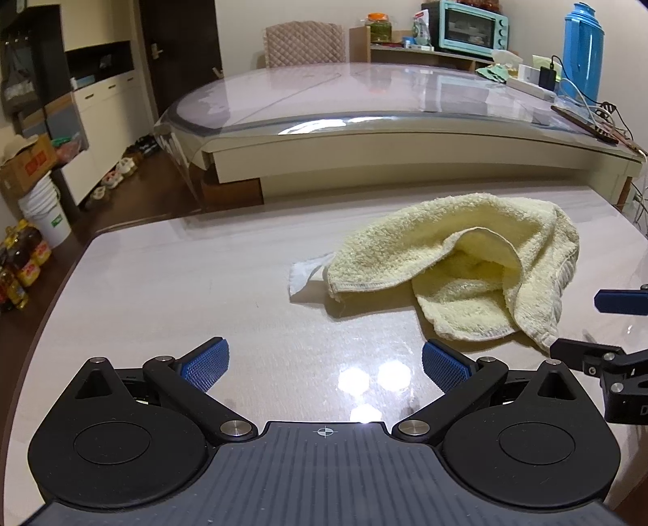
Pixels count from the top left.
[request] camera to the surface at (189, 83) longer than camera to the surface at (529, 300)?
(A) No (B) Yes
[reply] (B)
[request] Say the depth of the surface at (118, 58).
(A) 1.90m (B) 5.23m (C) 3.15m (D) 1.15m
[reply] (A)
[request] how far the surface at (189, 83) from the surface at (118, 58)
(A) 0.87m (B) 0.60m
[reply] (A)
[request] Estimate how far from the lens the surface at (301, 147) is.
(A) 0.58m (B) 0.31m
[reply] (B)
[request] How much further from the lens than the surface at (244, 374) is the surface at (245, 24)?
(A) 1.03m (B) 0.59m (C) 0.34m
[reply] (A)
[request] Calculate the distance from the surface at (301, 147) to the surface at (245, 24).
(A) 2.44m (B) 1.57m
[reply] (B)
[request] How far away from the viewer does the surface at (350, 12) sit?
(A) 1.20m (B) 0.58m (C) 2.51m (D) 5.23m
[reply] (A)
